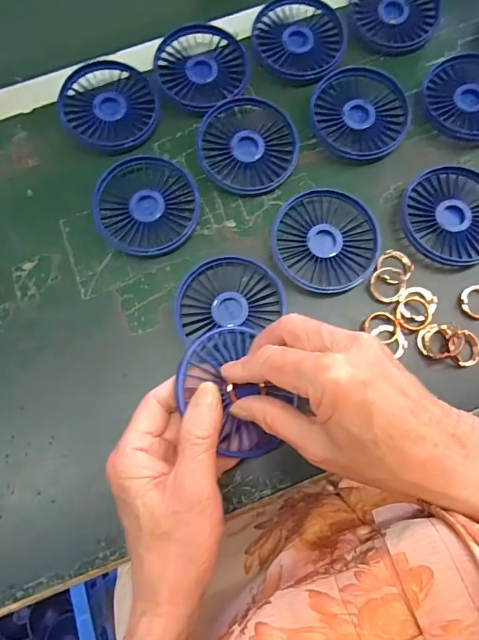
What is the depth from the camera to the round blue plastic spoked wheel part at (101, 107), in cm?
39.2
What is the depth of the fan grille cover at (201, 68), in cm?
39.3
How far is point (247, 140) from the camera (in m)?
0.370
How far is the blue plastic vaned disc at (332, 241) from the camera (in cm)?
35.5
